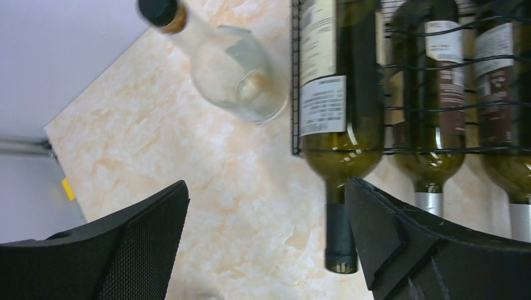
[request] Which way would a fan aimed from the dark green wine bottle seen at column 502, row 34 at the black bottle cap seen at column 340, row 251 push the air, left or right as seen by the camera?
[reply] left
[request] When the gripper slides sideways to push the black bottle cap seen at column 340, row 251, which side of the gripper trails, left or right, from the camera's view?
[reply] left
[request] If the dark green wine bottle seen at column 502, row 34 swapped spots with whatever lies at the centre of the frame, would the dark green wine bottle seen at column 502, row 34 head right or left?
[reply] left
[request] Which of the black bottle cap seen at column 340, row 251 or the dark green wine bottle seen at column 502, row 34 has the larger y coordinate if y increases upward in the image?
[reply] the dark green wine bottle
